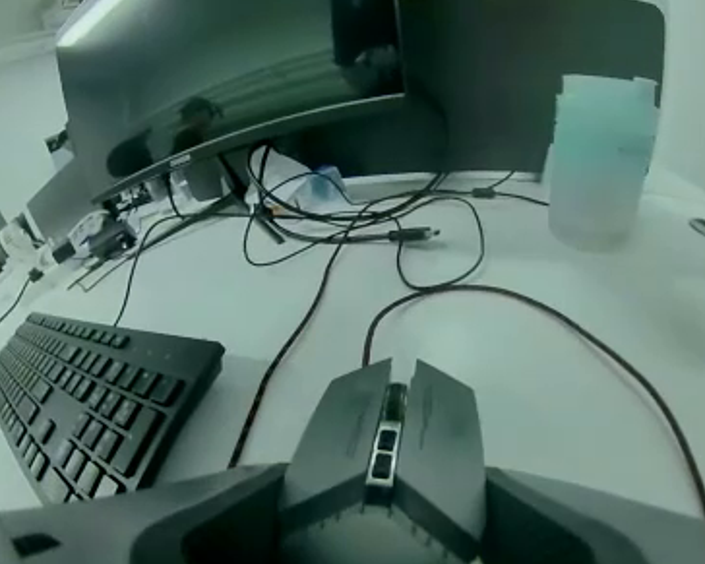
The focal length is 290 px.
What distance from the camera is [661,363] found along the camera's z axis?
0.347 ft

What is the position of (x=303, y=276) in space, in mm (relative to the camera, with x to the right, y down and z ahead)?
(-42, -5, 253)

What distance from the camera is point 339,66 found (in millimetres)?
268

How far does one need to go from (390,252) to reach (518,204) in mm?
170

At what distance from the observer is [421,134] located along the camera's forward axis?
387 millimetres

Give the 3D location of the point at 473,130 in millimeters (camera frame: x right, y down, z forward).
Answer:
(154, -206, 355)

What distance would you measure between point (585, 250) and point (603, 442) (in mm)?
174

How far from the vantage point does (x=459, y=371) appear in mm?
142

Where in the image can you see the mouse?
(378, 475)

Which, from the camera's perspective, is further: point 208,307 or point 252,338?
point 208,307

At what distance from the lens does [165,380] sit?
13.6cm

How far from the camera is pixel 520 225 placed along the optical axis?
0.256m

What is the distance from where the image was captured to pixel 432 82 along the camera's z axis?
339mm

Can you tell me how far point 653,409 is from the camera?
0.089 metres

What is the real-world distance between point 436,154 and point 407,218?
151 millimetres

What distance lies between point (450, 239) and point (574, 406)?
179 millimetres

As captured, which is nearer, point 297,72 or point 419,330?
point 419,330

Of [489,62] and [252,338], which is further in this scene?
[489,62]
